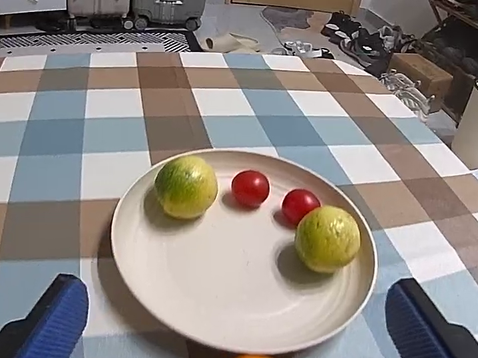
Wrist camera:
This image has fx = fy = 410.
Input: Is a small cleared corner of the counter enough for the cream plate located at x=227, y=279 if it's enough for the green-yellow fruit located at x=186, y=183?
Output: no
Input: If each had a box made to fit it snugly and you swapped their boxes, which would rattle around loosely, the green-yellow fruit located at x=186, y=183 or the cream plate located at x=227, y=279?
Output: the green-yellow fruit
